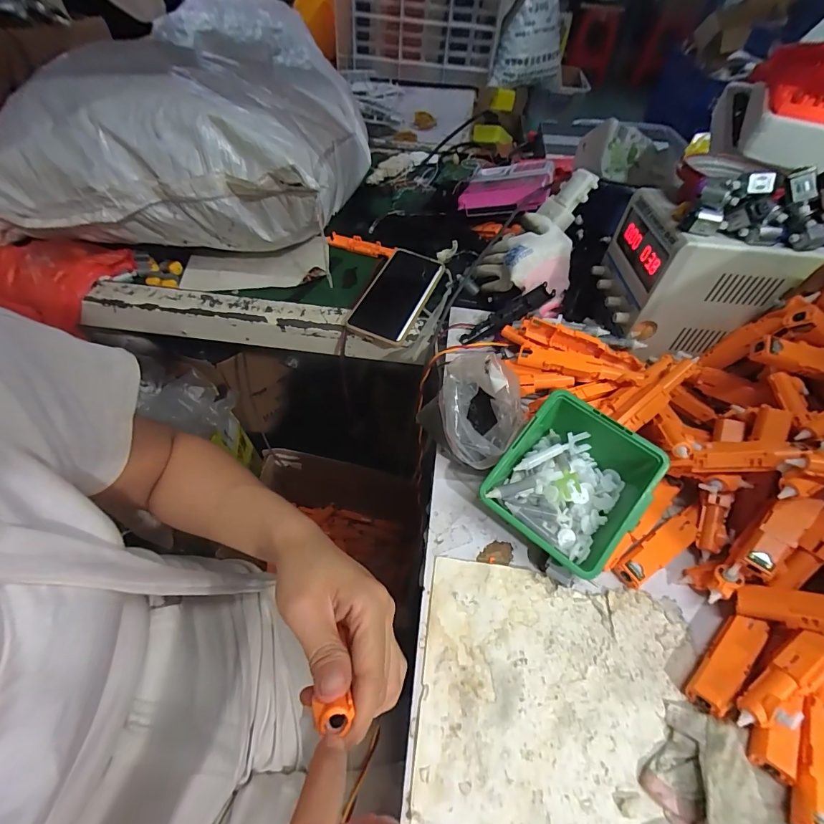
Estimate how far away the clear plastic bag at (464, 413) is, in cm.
37.1
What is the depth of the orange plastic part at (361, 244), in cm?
63.5
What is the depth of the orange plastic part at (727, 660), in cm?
30.4
